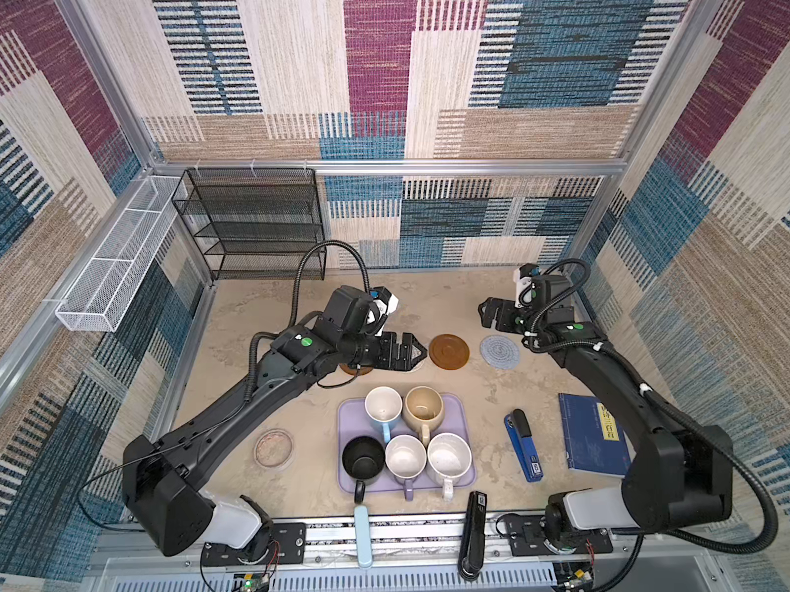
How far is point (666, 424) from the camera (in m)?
0.449
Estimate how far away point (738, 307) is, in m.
0.679
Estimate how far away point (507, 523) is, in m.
0.764
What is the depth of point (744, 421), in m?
0.675
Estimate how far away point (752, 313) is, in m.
0.653
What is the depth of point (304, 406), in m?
0.942
